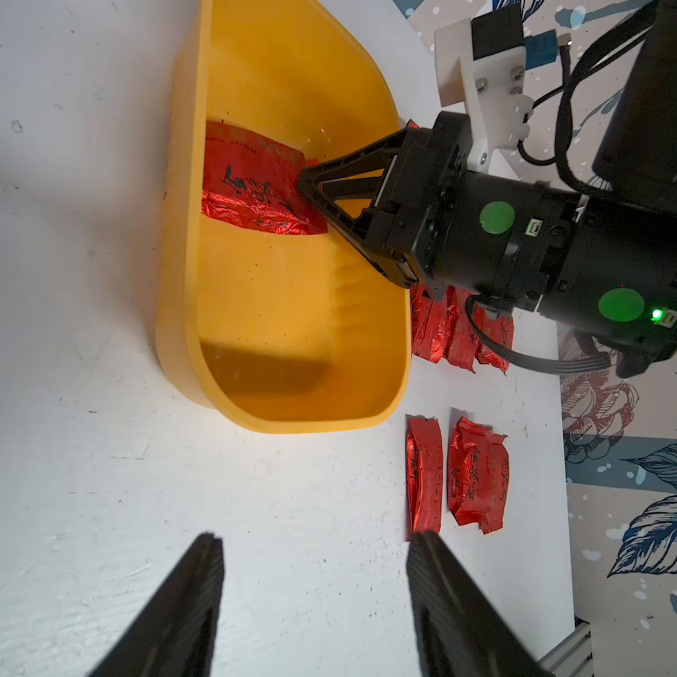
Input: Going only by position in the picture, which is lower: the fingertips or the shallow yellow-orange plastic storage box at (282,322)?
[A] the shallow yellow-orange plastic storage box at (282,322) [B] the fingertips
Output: B
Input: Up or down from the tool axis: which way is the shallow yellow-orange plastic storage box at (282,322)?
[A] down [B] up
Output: A
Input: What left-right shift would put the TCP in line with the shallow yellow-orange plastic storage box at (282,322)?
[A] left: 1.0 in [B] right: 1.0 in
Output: A
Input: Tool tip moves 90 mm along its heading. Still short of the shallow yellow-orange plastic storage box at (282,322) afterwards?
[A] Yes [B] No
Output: A
